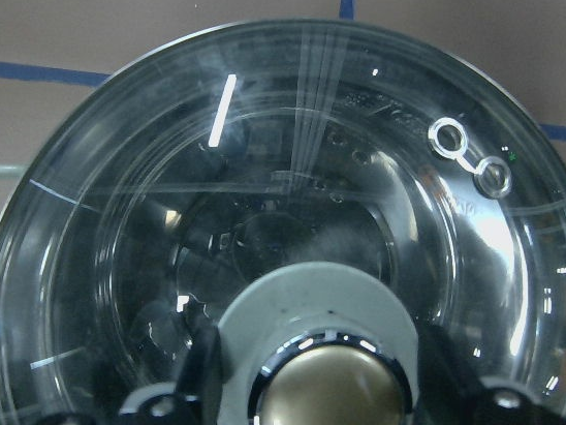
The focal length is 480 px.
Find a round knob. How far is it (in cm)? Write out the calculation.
Position in the image: (329, 398)
Opposite edges: (269, 385), (400, 385)
Span in pixels = 400 - 269 = 131 px
Physical span ≈ 3.1 cm
Distance from the camera = focal length × physical span / span in pixels = 480 × 3.1 / 131 = 11.4 cm
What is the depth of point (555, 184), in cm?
18.8
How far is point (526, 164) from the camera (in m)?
0.191
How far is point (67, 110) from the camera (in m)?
0.303
